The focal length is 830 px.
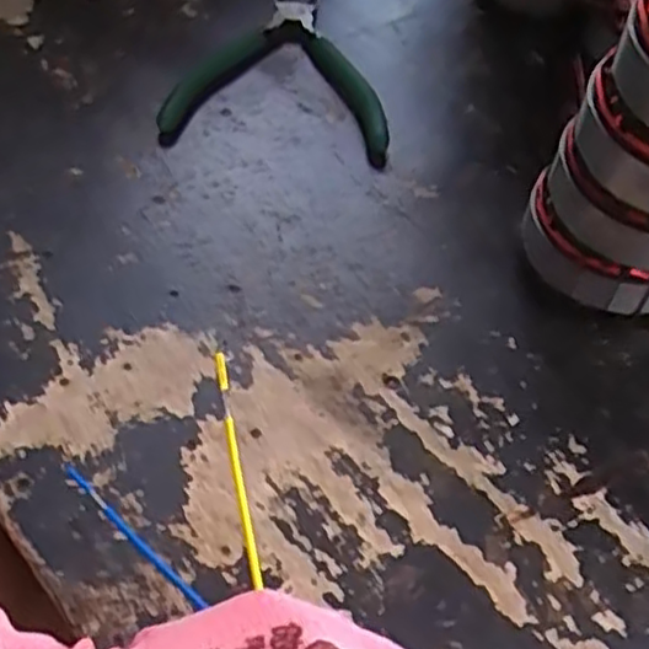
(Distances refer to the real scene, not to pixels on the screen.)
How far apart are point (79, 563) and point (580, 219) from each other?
0.848 feet

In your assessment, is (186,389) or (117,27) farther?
(117,27)

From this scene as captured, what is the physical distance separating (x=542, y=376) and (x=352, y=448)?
97mm

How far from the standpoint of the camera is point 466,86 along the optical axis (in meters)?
0.505

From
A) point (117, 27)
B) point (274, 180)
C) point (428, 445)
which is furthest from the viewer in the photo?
point (117, 27)

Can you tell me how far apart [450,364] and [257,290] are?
99 millimetres

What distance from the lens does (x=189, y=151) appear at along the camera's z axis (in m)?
0.455

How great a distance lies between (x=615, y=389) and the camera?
0.378 metres

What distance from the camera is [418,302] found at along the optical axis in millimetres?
402

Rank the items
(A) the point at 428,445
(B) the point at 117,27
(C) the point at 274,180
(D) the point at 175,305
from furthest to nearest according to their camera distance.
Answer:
(B) the point at 117,27 → (C) the point at 274,180 → (D) the point at 175,305 → (A) the point at 428,445

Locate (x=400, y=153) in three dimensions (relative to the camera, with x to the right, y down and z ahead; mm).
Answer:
(42, -96, 466)

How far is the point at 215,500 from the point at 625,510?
0.550 ft

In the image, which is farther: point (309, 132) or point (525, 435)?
point (309, 132)

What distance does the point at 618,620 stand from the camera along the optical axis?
12.33 inches

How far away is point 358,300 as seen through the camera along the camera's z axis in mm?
402

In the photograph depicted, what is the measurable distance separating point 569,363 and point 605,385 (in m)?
0.019

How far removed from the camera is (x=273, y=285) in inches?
15.85

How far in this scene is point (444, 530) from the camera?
0.332m

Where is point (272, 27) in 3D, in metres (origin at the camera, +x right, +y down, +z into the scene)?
(-0.032, -0.182, 0.511)

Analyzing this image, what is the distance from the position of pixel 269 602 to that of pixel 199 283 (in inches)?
7.78

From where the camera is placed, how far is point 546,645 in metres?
0.306

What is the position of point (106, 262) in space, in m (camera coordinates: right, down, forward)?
(-0.108, -0.031, 0.405)

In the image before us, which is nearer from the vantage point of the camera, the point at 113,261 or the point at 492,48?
the point at 113,261
